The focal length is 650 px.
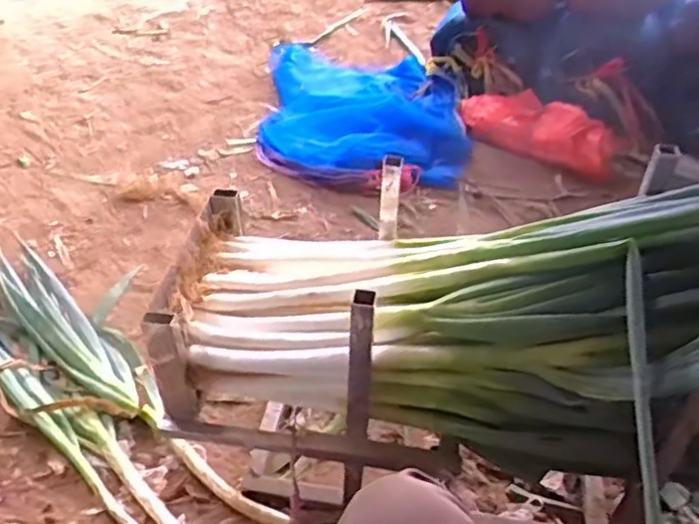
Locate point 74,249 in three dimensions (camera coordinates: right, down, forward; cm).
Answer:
(-57.2, -2.6, 136.1)

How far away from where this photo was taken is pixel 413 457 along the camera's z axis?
2.678ft

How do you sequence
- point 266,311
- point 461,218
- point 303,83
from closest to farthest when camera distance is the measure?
point 266,311 < point 461,218 < point 303,83

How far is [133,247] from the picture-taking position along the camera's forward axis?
4.446ft

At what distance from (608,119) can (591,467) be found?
2.490ft

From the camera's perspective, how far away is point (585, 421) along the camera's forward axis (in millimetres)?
693

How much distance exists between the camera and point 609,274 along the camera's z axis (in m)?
0.638

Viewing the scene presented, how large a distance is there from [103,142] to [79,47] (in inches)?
21.17

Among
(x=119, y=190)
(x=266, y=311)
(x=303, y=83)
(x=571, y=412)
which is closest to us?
(x=571, y=412)

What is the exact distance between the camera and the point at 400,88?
5.268 ft

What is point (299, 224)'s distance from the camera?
4.613 ft

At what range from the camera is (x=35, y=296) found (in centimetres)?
122.3

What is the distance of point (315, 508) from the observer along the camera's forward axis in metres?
0.952

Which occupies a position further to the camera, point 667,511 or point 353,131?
point 353,131

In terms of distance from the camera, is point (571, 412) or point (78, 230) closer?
point (571, 412)

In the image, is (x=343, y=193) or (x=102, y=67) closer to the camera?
(x=343, y=193)

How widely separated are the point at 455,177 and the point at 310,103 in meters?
0.470

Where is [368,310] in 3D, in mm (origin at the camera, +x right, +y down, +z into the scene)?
(21, 51, 696)

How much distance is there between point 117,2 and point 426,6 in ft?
3.411

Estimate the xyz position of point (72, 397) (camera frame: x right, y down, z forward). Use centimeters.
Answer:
(-45.0, 22.1, 106.3)

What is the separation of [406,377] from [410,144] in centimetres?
76.5

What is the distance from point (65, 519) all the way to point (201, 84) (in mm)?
1248

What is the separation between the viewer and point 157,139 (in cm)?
164.3
